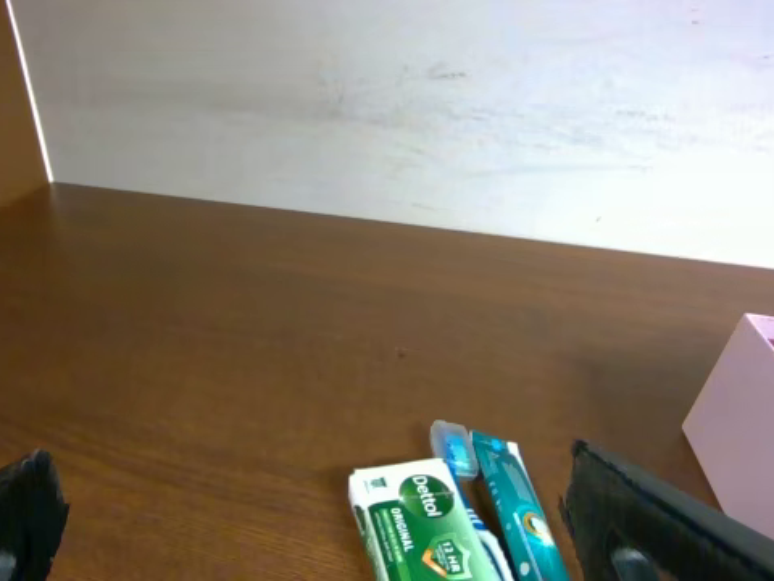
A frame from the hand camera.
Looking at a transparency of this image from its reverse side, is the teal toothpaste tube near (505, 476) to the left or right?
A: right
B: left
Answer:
B
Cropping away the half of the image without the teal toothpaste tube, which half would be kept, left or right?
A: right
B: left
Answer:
A
